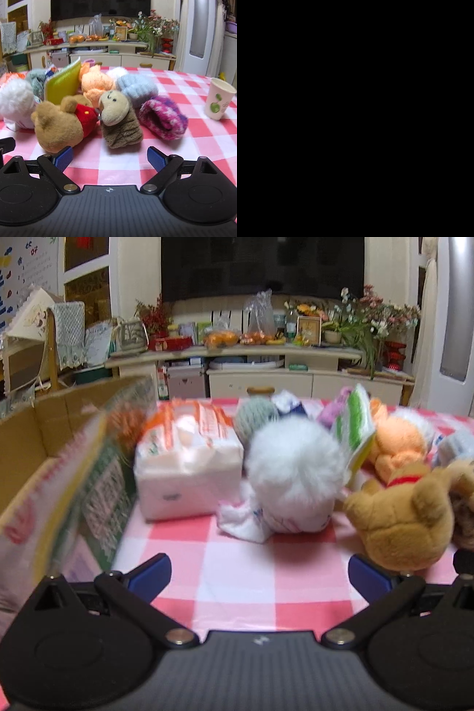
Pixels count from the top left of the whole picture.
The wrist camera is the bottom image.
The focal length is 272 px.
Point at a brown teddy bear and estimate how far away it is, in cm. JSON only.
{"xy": [401, 518], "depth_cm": 17.3}
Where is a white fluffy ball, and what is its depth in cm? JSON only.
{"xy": [296, 470], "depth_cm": 17.1}
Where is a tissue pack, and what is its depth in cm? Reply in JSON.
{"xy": [188, 463], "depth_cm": 21.0}
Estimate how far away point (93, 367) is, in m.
1.302
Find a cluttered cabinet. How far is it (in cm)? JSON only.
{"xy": [233, 358], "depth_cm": 132.7}
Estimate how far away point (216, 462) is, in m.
0.214
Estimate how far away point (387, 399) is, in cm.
137.4
